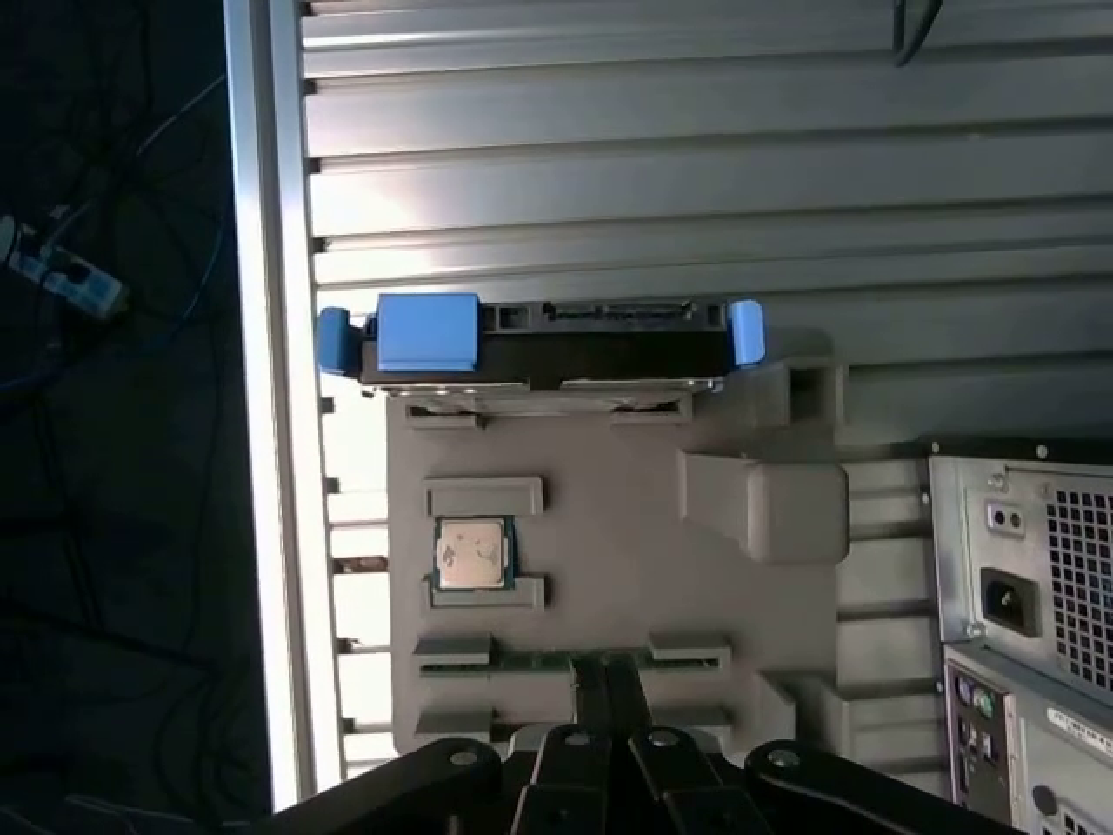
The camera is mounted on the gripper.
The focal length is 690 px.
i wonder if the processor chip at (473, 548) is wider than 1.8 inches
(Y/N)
N
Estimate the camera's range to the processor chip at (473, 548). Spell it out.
Thirteen inches
